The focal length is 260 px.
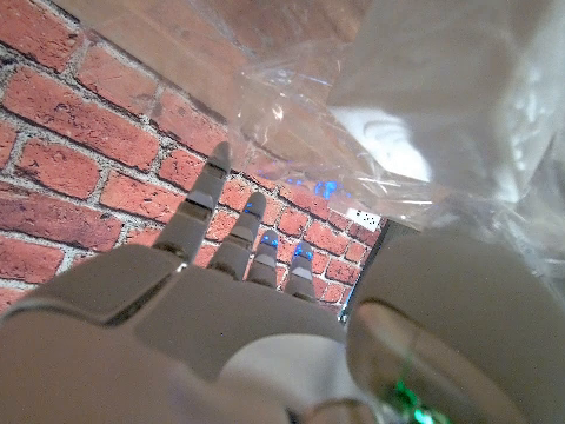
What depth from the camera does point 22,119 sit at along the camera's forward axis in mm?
341

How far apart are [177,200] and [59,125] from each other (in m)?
0.186

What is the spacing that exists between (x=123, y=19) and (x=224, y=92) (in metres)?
0.117

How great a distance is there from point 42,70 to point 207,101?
204mm

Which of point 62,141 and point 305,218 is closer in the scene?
point 62,141

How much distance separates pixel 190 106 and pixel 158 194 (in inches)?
5.89

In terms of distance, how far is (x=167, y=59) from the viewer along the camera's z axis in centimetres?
32.0

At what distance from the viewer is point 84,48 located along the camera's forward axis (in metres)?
0.356

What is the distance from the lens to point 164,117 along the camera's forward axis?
0.430m

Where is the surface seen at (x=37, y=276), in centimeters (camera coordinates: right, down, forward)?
(-36.9, 9.0, 39.4)

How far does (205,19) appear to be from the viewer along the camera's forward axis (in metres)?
0.194

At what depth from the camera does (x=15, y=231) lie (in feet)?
1.204

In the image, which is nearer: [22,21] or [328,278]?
[22,21]

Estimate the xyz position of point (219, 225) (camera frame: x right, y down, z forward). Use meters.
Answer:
(-0.131, 0.027, 0.545)

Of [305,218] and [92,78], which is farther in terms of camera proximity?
[305,218]

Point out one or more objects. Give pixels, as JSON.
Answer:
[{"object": "white box", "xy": [421, 141]}]

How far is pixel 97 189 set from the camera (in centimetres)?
40.6

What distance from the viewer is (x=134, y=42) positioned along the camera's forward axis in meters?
0.324
